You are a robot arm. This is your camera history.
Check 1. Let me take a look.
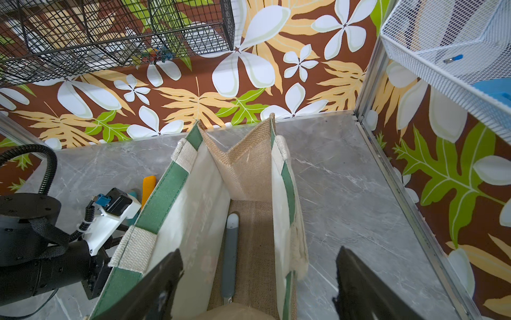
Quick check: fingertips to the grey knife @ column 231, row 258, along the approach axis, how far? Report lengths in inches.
7.1
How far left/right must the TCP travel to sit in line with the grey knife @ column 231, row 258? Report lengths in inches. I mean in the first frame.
left by 1.9
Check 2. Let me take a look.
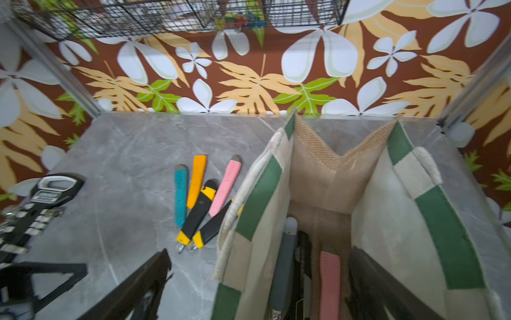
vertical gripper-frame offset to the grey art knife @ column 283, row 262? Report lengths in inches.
down by 8.7
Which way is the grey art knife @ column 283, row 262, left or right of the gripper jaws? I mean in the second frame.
right
